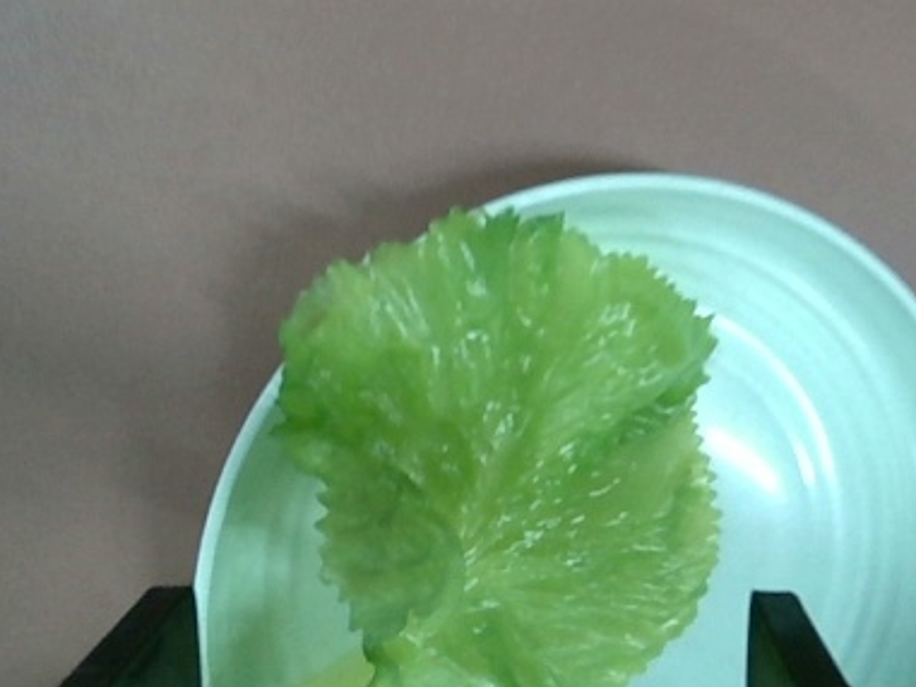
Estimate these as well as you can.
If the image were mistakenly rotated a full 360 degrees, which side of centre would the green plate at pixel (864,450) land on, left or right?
right
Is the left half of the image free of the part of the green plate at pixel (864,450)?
yes
